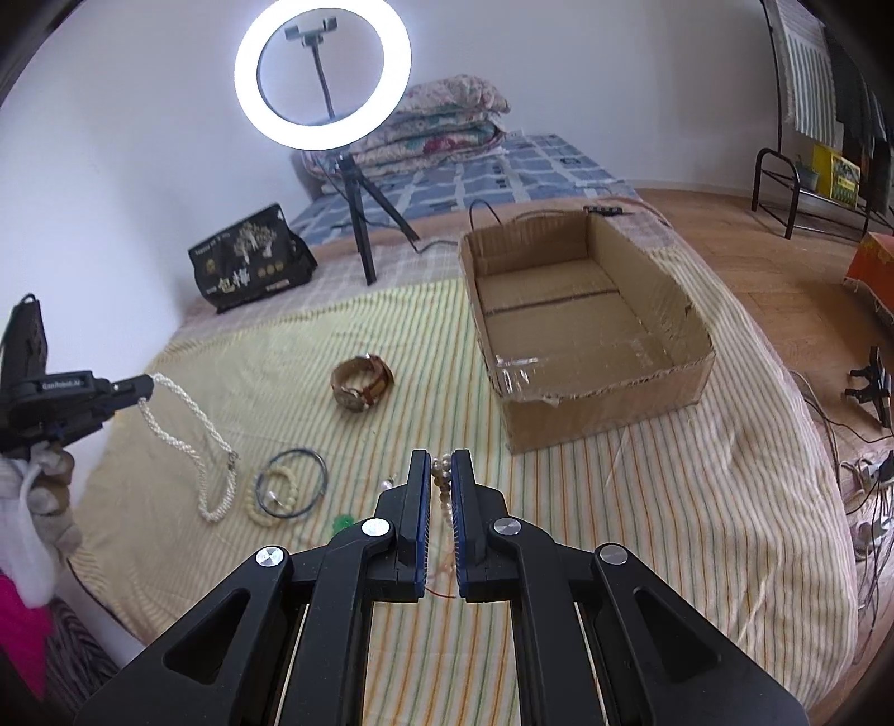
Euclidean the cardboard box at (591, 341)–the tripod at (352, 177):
39.8 cm
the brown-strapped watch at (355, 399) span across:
5.7 cm
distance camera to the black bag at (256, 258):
51.7 cm
